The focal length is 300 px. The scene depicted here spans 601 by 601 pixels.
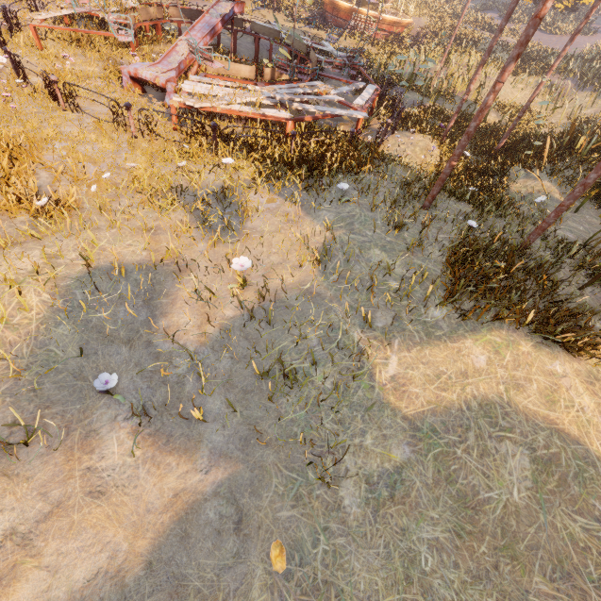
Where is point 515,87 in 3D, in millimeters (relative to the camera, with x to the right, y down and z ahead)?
(14818, -14681, 20802)

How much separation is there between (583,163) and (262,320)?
1175 cm

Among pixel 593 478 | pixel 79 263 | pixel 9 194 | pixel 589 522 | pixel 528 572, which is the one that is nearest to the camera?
pixel 528 572

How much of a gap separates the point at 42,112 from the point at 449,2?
2246 inches

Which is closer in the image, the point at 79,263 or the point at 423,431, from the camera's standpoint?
the point at 423,431

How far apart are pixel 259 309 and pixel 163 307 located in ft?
4.79

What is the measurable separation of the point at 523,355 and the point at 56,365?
641cm

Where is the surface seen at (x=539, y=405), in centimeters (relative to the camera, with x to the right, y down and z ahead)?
(329, 145, 416)

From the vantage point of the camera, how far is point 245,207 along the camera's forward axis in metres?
6.27

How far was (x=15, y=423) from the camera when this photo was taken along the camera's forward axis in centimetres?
325

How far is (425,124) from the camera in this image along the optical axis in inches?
530

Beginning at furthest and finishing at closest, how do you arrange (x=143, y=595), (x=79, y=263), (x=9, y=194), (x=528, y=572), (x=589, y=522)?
(x=9, y=194) → (x=79, y=263) → (x=589, y=522) → (x=528, y=572) → (x=143, y=595)

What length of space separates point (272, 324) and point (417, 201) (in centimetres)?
479

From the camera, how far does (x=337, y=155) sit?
765 centimetres

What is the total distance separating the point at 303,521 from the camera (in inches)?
119

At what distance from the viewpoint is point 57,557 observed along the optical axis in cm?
263

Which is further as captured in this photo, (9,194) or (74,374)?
(9,194)

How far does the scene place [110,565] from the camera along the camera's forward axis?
2.64 m

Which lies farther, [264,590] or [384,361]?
[384,361]

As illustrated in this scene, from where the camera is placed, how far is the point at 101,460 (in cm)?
318

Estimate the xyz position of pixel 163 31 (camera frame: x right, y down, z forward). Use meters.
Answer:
(-6.04, -11.86, 13.35)

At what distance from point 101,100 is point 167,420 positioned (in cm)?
941

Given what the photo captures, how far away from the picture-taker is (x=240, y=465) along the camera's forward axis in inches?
131
